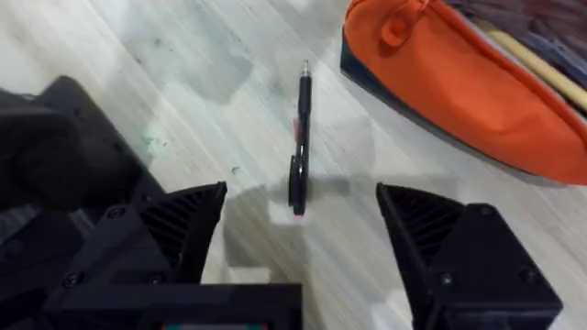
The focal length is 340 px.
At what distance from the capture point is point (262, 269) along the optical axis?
31.4cm

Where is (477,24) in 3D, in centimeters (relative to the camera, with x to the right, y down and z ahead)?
(14.2, -10.7, 26.4)

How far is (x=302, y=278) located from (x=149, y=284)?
22.3 centimetres

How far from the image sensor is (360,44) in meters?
0.27

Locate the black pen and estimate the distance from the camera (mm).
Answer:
[300,146], 311 mm

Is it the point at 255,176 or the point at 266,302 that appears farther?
the point at 255,176

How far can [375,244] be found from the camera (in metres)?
0.30

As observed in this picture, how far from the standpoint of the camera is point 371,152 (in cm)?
30.9

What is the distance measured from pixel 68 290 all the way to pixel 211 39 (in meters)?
0.28

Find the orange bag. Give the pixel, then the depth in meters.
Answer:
(459,87), 0.246 meters

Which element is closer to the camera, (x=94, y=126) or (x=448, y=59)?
(x=448, y=59)

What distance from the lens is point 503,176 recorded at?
296 mm

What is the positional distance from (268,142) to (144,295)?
0.23m

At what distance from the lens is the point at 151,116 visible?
333mm

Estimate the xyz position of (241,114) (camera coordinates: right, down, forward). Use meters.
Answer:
(-0.054, -0.044, 0.324)

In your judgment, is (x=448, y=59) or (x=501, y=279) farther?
(x=448, y=59)

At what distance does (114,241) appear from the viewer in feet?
0.41

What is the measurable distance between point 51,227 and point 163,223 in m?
0.25

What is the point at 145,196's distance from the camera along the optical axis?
1.053 feet
